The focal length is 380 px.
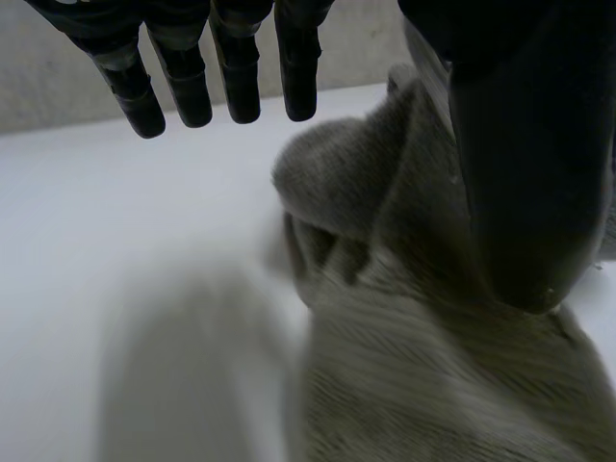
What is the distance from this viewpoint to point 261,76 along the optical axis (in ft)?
2.475

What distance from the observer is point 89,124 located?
24.29 inches

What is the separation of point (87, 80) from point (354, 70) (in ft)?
1.740

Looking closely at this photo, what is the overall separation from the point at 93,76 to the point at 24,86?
0.102 m

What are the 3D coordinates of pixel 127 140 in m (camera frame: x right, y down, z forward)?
(-0.263, -0.137, 0.544)

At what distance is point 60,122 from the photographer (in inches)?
25.12

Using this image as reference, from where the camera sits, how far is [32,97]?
609 millimetres

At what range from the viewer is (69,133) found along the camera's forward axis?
575 millimetres

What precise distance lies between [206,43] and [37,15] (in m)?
0.253

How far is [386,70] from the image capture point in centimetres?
87.3

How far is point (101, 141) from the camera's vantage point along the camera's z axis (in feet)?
1.760

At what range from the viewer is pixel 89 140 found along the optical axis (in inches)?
21.44

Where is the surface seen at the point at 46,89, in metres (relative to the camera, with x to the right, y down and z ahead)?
(-0.429, -0.238, 0.612)

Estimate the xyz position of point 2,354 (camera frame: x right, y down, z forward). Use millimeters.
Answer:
(-183, 72, 223)

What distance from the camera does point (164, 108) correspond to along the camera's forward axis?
698 mm
